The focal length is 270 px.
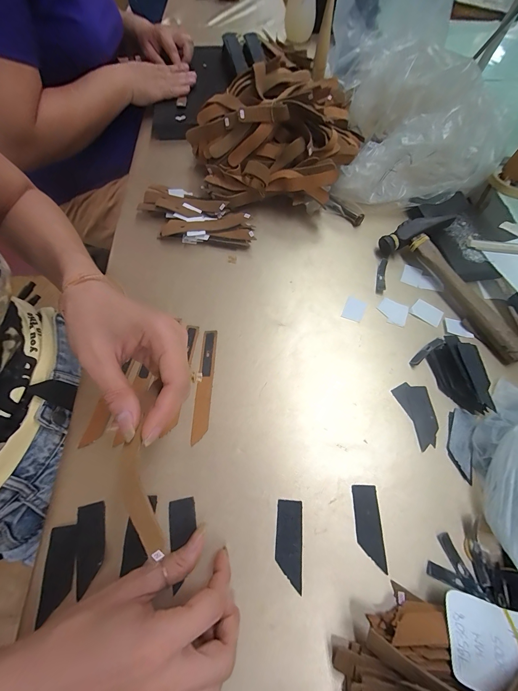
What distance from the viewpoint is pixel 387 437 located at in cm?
27.8

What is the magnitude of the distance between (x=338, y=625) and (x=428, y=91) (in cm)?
62.7

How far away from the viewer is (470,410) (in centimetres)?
28.9

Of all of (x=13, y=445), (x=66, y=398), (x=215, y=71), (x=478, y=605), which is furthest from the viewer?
(x=215, y=71)

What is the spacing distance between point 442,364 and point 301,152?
32.6 cm

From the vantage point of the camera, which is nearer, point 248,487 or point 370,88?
point 248,487

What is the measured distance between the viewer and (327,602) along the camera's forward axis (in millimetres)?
223

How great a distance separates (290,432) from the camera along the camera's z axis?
0.28 metres

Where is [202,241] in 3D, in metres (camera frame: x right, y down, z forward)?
(-0.080, -0.146, 0.384)

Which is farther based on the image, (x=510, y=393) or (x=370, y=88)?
(x=370, y=88)

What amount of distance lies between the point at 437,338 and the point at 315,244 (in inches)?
7.96

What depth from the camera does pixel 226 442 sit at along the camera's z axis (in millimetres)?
277

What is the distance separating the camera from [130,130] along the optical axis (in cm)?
49.9

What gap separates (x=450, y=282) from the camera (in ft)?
1.14

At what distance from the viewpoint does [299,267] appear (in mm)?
378

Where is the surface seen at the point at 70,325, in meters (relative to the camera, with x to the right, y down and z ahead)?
(-0.129, -0.013, 0.186)

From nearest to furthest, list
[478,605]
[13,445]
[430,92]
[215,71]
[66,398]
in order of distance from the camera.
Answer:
[478,605] → [13,445] → [66,398] → [430,92] → [215,71]

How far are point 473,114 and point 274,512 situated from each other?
539 millimetres

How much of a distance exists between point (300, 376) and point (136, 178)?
430mm

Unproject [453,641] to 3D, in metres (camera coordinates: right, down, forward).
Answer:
(0.140, 0.213, 0.196)

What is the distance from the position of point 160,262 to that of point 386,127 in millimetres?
395

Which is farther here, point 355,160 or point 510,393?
point 355,160

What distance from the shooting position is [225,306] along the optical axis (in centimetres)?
34.4
